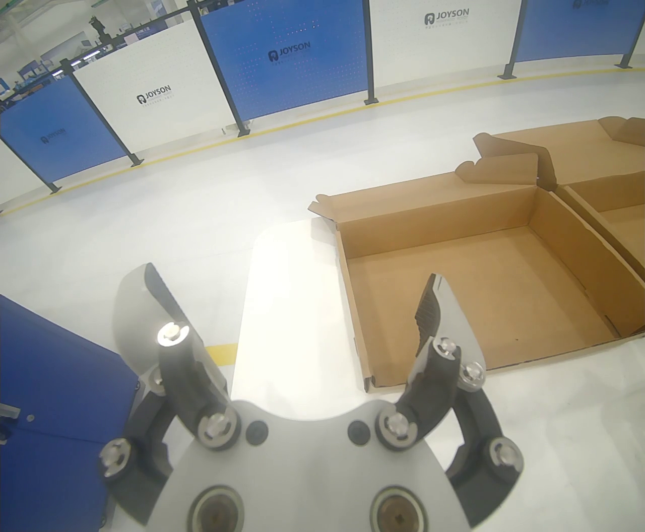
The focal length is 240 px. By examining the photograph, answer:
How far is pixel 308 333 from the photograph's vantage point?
343 mm

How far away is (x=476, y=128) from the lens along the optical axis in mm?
1883

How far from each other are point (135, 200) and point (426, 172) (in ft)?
8.841

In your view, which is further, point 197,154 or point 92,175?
point 92,175

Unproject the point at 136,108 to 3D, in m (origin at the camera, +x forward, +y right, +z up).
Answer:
(2.593, -1.998, 1.788)

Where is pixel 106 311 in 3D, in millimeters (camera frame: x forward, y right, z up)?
(1472, -1309, -289)

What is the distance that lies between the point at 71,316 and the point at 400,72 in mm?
3553

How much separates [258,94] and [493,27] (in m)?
2.376

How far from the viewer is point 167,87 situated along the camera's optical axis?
2456 mm

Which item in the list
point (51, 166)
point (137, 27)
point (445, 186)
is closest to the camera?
point (445, 186)

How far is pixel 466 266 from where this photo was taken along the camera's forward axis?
0.354 meters

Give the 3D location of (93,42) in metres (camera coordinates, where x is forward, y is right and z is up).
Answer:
(2.166, -2.246, 2.299)

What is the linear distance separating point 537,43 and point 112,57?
4.267 metres

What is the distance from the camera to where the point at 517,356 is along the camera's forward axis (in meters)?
0.262

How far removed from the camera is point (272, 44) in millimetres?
2165

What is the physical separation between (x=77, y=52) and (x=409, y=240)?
152.97 inches

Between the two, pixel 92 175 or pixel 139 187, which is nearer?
pixel 139 187

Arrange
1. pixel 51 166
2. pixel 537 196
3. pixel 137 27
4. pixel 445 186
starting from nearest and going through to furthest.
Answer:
pixel 537 196, pixel 445 186, pixel 137 27, pixel 51 166

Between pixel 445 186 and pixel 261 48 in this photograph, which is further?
pixel 261 48

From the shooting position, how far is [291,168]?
210.2cm

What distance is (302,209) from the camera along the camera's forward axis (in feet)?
5.593

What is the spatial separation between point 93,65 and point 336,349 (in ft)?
12.115

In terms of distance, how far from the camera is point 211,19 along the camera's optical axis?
199.8cm
